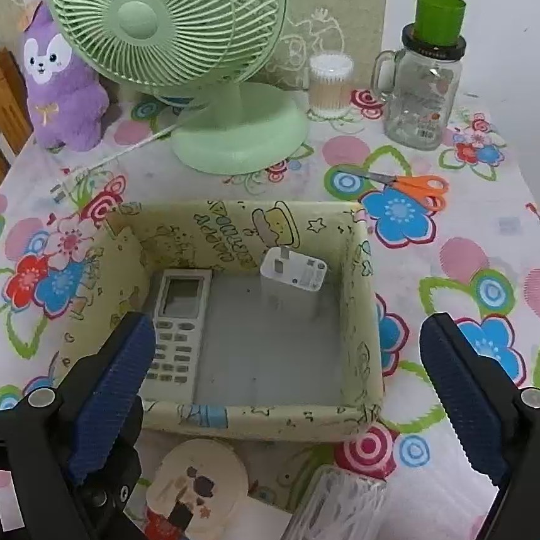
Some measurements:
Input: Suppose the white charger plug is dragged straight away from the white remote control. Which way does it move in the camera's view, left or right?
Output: right
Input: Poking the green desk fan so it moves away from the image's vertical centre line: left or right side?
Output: right
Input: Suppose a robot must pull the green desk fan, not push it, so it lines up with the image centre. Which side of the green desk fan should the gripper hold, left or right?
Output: right
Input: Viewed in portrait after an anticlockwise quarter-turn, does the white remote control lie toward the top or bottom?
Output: bottom
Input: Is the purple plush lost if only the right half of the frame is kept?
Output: yes
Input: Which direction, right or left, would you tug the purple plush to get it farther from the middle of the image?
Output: left
